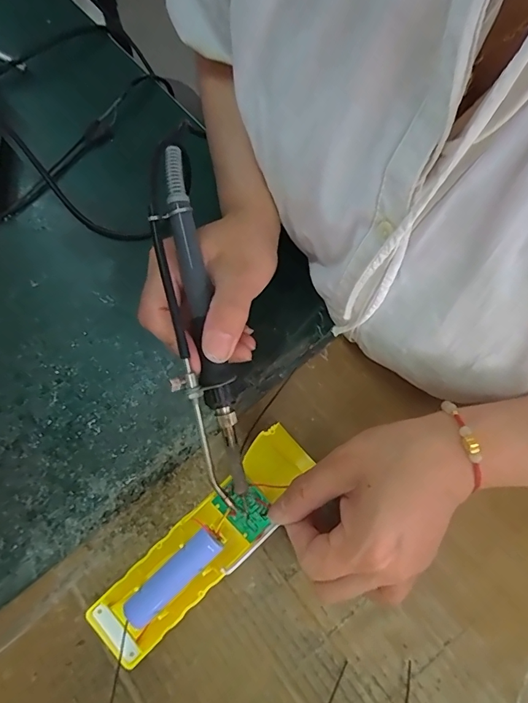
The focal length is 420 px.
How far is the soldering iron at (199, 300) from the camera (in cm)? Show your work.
Edge pixels: (164, 138), (232, 511)
Physical size across the view ≈ 21.1 cm
Size in pixels = √((232 - 164)² + (511 - 138)²) = 379 px
Distance = focal length × physical size / size in pixels = 420 × 21.1 / 379 = 23.4 cm
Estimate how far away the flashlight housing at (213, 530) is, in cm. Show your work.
Edge pixels: (300, 447), (106, 647)
Physical size across the view ≈ 16.8 cm
Size in pixels = √((300 - 106)² + (647 - 447)²) = 279 px
Distance = focal length × physical size / size in pixels = 420 × 16.8 / 279 = 25.3 cm
